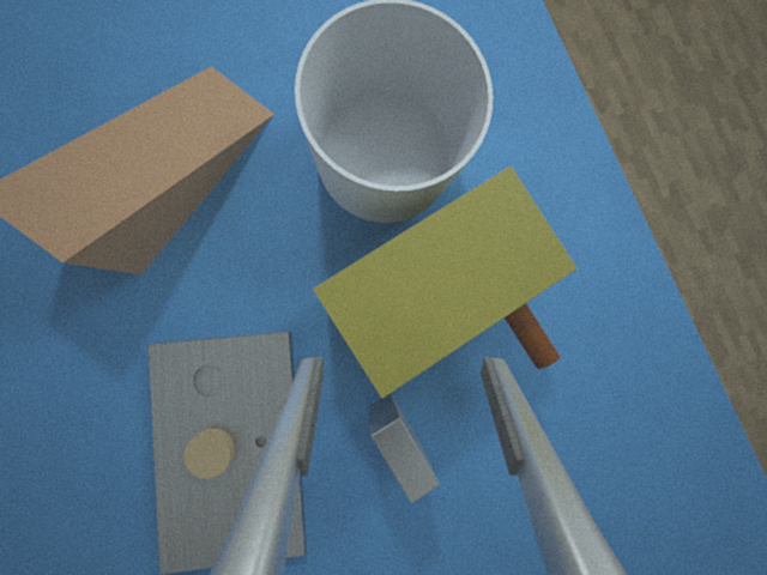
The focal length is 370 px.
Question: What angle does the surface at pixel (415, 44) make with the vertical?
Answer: 1 degree

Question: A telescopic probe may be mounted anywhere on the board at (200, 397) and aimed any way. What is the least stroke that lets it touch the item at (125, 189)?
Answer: 5 centimetres

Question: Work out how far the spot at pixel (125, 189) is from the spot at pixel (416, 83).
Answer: 22 centimetres

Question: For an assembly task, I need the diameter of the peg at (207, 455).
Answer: 3 centimetres

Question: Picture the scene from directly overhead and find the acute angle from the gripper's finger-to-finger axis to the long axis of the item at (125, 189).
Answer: 53 degrees

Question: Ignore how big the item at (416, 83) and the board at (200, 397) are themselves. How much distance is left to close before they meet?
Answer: 11 centimetres

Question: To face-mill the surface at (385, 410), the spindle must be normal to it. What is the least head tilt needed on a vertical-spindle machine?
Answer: 90 degrees

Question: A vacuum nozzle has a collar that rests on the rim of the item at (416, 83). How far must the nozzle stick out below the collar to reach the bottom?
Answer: 8 centimetres

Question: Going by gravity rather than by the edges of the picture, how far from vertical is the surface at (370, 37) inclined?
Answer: 1 degree

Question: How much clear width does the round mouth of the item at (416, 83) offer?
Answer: 11 centimetres

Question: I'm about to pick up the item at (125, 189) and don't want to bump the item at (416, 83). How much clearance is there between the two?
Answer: 4 centimetres

